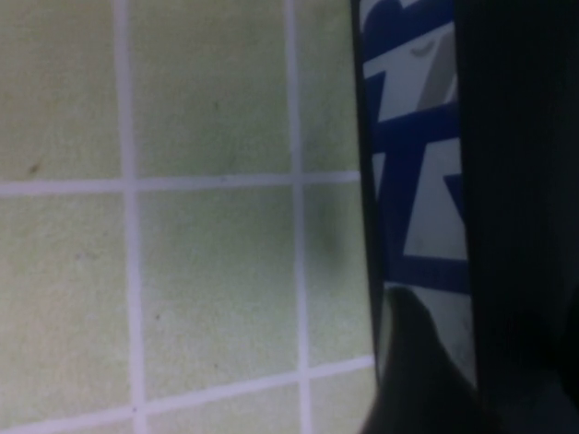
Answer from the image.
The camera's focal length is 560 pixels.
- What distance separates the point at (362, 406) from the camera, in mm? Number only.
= 145
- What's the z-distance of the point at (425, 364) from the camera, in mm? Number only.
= 85
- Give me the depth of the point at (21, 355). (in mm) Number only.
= 111
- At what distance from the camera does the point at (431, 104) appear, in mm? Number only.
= 119
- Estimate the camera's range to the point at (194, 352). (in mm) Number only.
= 126
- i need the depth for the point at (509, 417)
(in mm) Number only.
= 115
